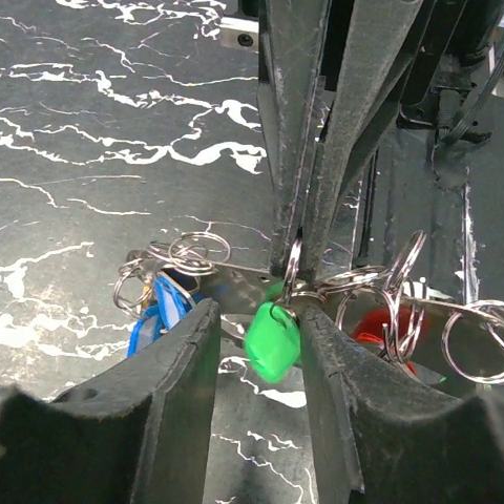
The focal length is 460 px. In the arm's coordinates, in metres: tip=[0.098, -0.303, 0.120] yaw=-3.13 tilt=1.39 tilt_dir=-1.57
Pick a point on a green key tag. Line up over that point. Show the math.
Green key tag: pixel (272, 343)
Going straight down, the gripper lands at: (247, 386)
Gap right in the picture: about 0.003 m
Gap up in the picture: about -0.016 m, after correcting for the viewing angle (in raw pixels, the point is above the landing spot)
Picture right, in the arm's axes = (cos(yaw), sin(yaw)) = (cos(-3.13), sin(-3.13)) = (-1.000, -0.012)
Picture up, in the arm's axes = (-sin(yaw), cos(yaw)) = (0.012, -1.000)
Move = gap right * picture right + gap up * picture up = 0.003 * (-1.000, -0.012) + (-0.016) * (0.012, -1.000) = (-0.003, 0.016) m
Target = tip + move = (0.098, -0.303) + (-0.003, 0.016) = (0.095, -0.287) m
Distance to move = sqrt((-0.003)^2 + 0.016^2) = 0.016 m
Lined up to begin with (within 0.02 m)? 0.016 < 0.02, so yes
